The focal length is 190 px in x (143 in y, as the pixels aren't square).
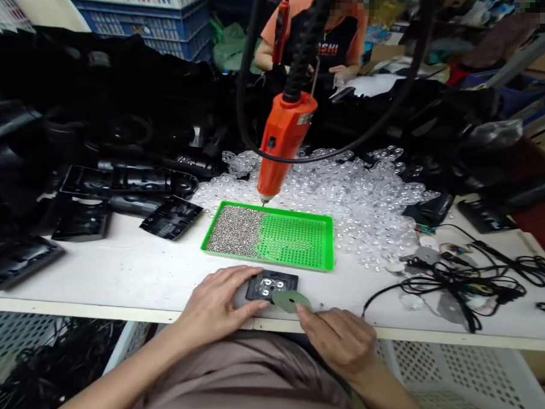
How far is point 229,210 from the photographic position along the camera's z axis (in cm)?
41.5

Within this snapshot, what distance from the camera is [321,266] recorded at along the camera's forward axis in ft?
1.25

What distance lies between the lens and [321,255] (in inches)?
15.48

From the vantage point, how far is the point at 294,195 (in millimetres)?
477

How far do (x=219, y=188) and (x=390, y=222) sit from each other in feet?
1.34

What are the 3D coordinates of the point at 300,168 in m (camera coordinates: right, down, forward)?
(0.067, -0.119, 0.486)

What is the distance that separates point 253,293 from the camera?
31.2 centimetres

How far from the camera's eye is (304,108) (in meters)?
0.14

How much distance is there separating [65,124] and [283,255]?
54.7 centimetres

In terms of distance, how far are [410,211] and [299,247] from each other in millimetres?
294

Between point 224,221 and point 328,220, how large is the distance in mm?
223

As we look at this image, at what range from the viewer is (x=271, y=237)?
1.310 ft

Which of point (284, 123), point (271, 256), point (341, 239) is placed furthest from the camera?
point (341, 239)

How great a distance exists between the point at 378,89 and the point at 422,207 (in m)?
0.64

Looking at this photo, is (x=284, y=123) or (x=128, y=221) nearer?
(x=284, y=123)

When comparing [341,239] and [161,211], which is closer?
[161,211]

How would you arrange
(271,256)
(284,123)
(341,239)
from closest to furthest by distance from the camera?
1. (284,123)
2. (271,256)
3. (341,239)

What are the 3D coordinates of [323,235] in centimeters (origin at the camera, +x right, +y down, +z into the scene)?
(10.9, 9.0, 41.9)

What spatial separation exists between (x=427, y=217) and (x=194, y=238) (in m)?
0.53

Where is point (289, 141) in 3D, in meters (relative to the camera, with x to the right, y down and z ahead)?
(0.014, -0.072, 0.172)

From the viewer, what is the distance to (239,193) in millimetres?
473

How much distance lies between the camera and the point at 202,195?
17.34 inches
